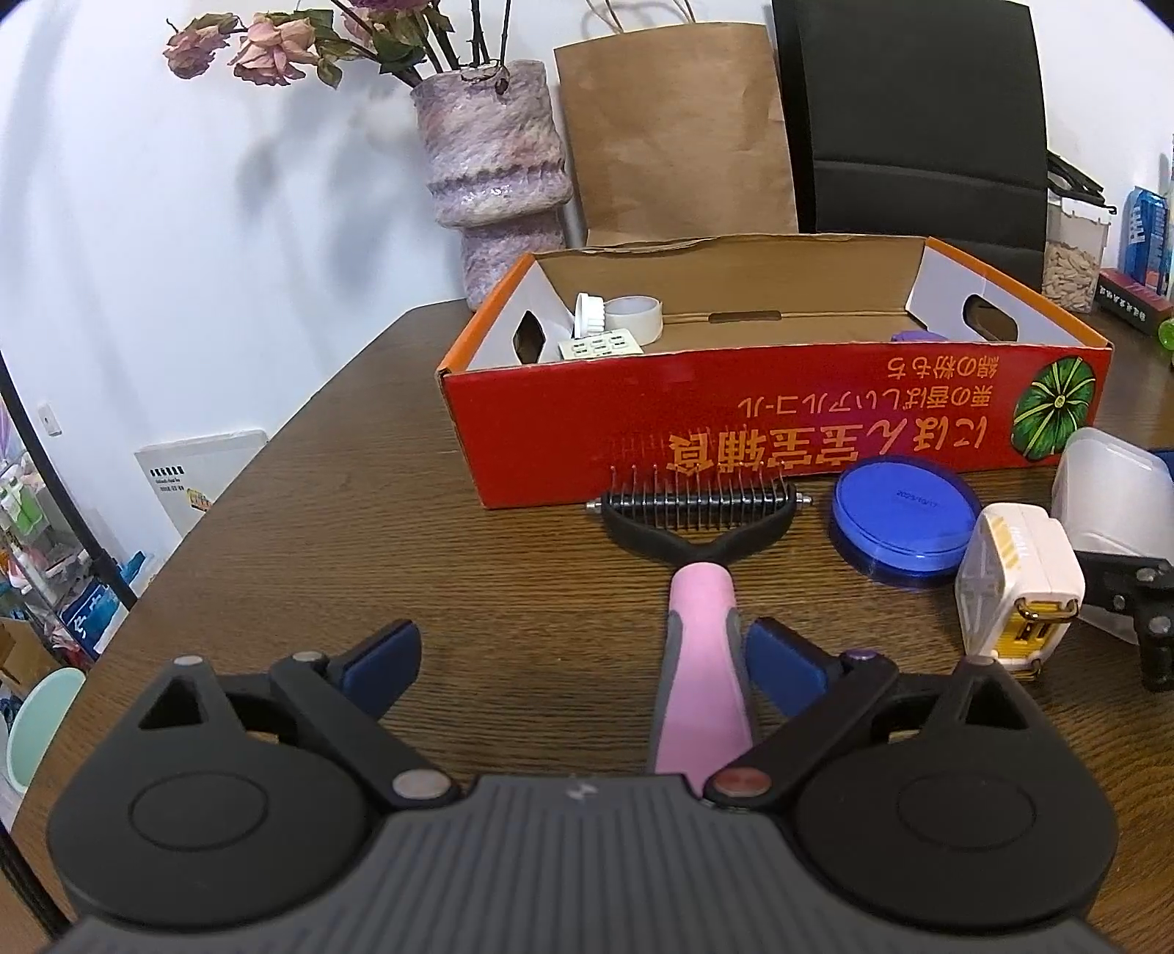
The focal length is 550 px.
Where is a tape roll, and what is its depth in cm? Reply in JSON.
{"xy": [637, 312], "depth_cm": 36.9}
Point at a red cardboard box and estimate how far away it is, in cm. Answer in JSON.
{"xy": [776, 365], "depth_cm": 19.5}
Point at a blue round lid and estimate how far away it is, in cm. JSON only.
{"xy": [907, 514], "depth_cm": 18.6}
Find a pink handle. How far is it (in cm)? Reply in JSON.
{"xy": [703, 730], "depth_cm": 11.8}
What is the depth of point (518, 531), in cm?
23.9
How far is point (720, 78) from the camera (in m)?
0.376
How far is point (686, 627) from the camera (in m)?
0.152
